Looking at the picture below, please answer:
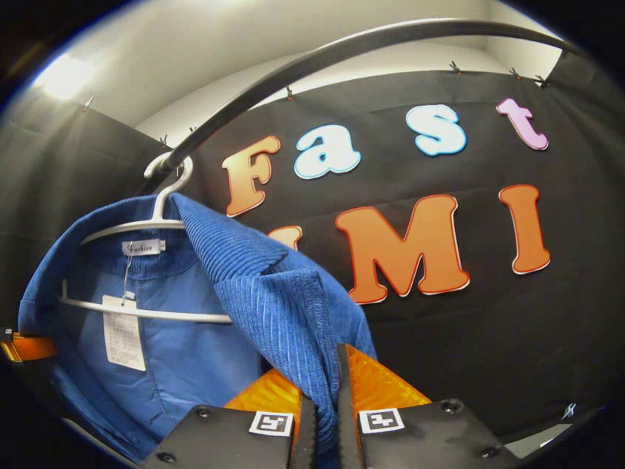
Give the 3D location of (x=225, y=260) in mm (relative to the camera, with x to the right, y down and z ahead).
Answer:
(-52, 17, 134)

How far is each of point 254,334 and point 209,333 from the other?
87mm

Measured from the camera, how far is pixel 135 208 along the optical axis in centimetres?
20.3

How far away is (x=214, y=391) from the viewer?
143 millimetres

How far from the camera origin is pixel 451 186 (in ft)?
2.090

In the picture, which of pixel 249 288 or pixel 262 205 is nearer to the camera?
pixel 249 288

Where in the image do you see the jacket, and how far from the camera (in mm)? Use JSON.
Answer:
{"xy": [267, 306], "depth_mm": 112}

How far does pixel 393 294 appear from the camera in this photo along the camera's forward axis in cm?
63.1

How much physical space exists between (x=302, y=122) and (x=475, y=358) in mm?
1169

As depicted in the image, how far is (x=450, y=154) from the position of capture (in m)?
0.661

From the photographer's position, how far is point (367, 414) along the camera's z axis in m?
0.059

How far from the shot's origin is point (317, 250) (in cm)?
71.3

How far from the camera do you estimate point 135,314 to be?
0.155 meters

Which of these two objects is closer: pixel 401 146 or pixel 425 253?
pixel 425 253

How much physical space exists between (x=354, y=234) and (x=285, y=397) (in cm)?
64.0

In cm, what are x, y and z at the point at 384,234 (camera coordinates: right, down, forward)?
(21.1, 0.0, 67.1)

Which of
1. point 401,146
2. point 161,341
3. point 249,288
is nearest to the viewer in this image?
point 249,288

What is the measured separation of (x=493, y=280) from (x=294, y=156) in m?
0.815
